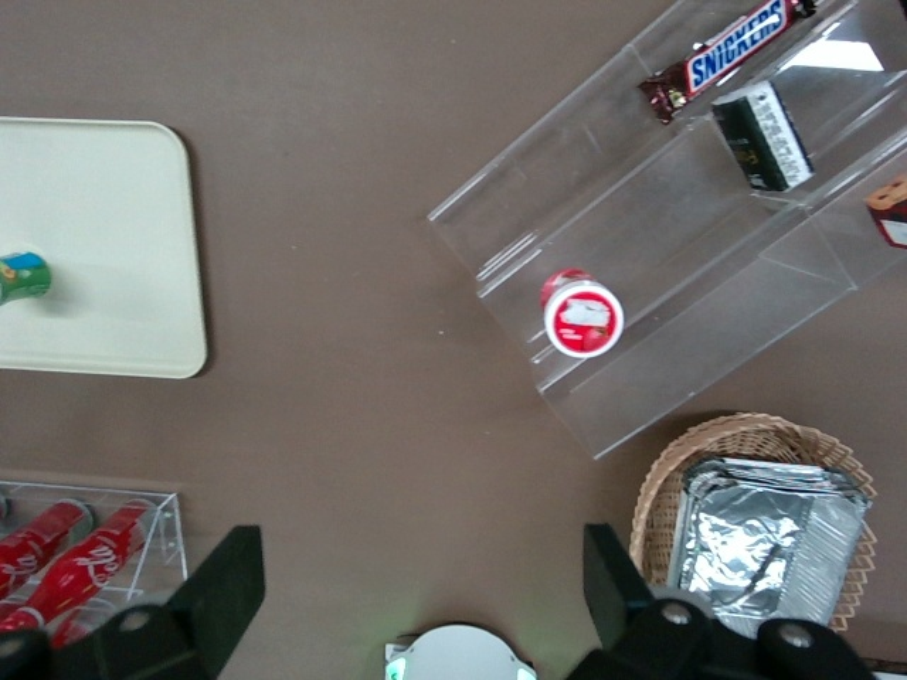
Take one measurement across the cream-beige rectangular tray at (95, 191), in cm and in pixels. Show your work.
True size: about 27.1 cm
Edges: (103, 121), (103, 373)
Size in pixels = 373 - 121 = 252 px
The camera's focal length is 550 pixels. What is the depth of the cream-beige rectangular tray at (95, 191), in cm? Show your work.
Distance = focal length * true size / size in pixels = 550 * 27.1 / 252 = 59.1 cm
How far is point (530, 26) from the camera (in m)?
0.49
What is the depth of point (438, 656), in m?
0.64
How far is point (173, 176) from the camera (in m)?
0.55
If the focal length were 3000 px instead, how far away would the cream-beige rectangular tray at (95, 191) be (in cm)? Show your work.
Distance = focal length * true size / size in pixels = 3000 * 27.1 / 252 = 322.6 cm
